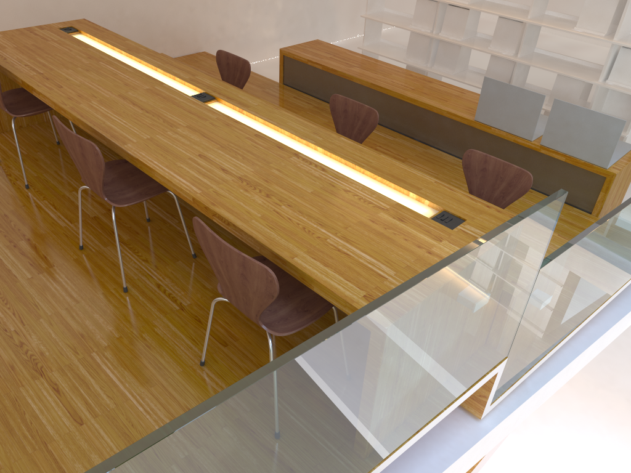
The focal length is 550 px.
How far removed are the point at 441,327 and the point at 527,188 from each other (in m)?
1.40

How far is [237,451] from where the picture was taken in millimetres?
1144

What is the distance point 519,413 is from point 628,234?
98 centimetres

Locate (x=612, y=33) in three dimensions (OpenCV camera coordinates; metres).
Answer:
(2.38, -1.62, 4.37)

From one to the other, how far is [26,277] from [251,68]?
4.67 meters

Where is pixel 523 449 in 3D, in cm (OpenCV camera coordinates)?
(187, 192, 493)

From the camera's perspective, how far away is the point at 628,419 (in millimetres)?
5160

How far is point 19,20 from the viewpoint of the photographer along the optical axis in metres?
4.65

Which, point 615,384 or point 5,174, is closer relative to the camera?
point 5,174

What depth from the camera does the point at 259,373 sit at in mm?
1082

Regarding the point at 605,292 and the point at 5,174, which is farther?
the point at 5,174

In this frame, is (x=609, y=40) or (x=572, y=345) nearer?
(x=572, y=345)

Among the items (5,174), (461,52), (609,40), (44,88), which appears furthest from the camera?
(461,52)

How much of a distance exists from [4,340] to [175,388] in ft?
2.39

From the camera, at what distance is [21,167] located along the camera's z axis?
3.21 meters

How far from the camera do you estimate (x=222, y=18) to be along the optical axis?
6089 millimetres

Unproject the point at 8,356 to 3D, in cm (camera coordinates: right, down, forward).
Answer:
(-116, 45, 206)

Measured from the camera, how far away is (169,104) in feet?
8.39

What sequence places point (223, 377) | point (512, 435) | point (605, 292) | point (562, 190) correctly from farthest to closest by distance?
1. point (512, 435)
2. point (605, 292)
3. point (223, 377)
4. point (562, 190)

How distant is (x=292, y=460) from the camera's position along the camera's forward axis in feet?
4.39

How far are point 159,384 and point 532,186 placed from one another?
3014mm

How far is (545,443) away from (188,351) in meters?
4.02

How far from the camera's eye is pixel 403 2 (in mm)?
8255
